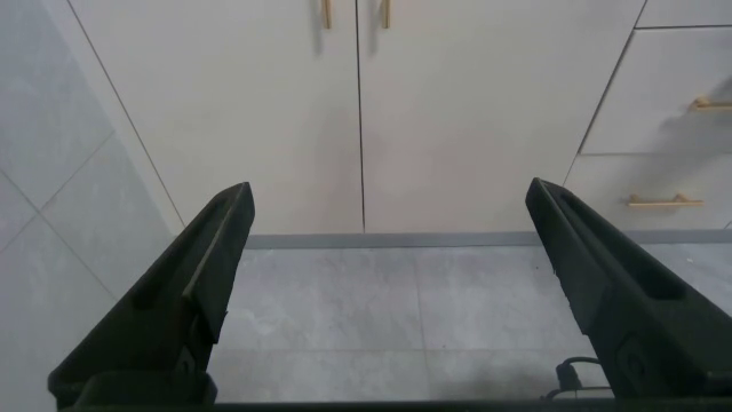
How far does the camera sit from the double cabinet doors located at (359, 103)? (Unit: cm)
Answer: 64.0 cm
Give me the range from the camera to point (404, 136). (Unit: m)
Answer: 0.688 m
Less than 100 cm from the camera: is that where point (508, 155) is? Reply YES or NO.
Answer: YES
